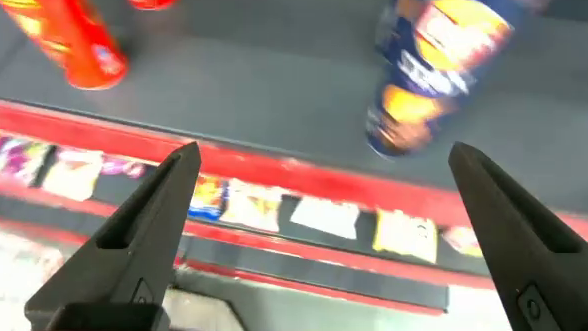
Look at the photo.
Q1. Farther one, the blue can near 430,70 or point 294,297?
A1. point 294,297

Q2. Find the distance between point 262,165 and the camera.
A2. 0.35 meters

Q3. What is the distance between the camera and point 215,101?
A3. 0.37 meters

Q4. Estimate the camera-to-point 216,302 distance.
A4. 1.06 meters

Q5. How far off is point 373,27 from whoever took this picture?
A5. 0.43 meters

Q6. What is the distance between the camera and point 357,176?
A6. 0.33 meters

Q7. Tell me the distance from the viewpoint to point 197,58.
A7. 0.40 meters

